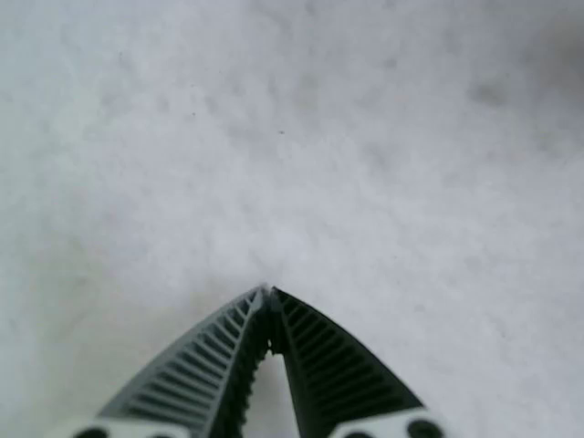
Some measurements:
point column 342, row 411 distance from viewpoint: 83 millimetres
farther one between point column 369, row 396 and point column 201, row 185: point column 201, row 185
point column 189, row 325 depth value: 147 millimetres
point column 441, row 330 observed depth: 131 millimetres
